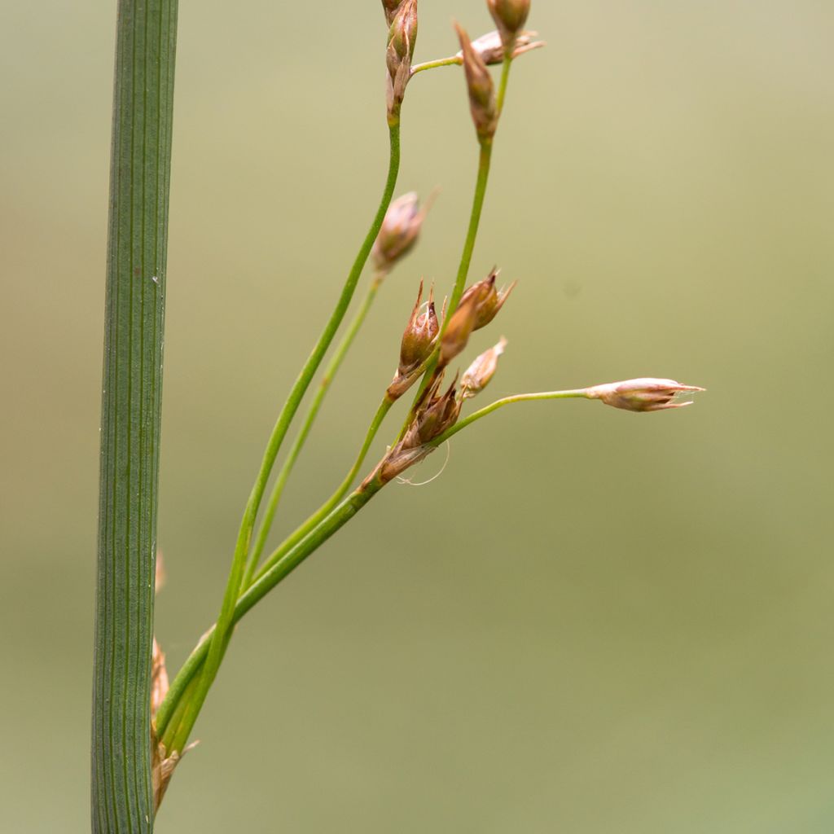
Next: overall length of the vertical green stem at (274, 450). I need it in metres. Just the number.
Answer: 0.022
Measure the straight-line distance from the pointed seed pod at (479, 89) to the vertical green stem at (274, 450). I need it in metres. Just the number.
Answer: 0.014
